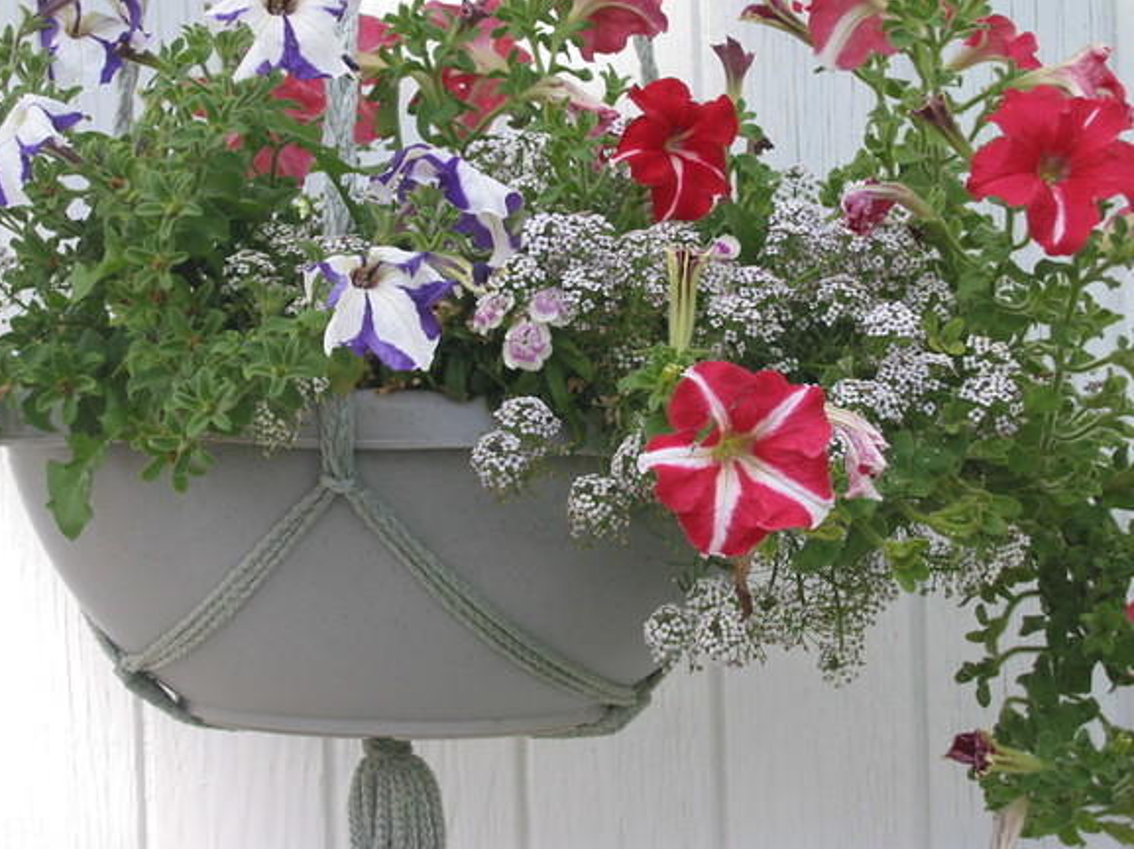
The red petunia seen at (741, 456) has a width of 7 centimetres.
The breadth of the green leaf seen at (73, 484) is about 2 centimetres.
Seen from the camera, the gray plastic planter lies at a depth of 108 centimetres.
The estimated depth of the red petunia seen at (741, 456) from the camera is 95 centimetres.
